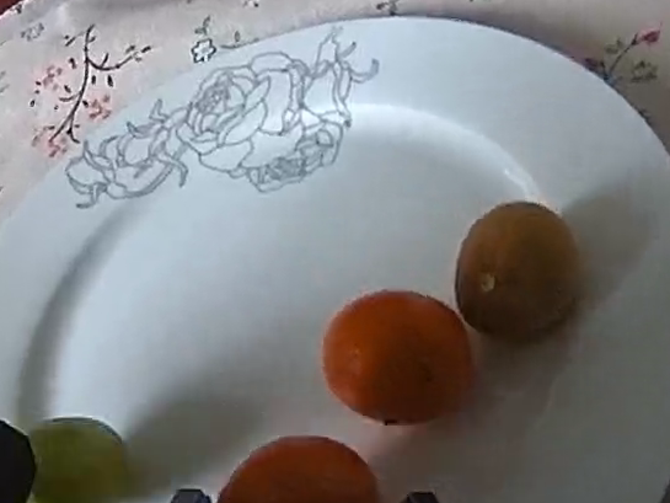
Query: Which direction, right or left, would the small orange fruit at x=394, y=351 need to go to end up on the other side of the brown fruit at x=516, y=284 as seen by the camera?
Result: right
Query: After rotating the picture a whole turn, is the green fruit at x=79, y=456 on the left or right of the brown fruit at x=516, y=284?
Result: left
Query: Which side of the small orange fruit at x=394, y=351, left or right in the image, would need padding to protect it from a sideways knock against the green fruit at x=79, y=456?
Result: left
